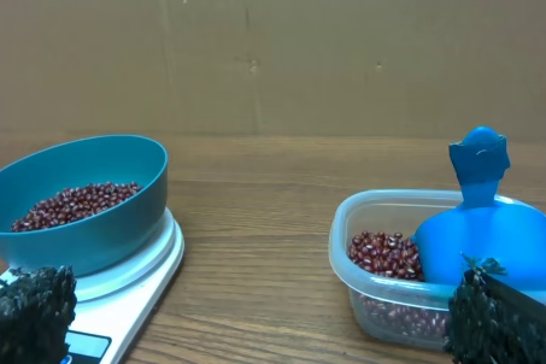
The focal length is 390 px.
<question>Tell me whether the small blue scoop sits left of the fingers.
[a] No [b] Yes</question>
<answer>a</answer>
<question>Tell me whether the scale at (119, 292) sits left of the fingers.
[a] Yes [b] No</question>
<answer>a</answer>
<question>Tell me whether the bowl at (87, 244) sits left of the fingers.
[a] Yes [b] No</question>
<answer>a</answer>
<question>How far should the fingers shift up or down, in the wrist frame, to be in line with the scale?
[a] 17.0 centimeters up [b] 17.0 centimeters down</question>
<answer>b</answer>
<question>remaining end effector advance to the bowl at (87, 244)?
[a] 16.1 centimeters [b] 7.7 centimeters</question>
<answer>a</answer>
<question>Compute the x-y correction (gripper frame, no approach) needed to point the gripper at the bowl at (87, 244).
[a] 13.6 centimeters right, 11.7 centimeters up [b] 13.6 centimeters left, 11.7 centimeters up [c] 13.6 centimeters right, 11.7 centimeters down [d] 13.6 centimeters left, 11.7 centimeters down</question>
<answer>d</answer>
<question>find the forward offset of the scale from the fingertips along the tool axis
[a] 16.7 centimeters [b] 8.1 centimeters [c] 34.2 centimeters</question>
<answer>a</answer>
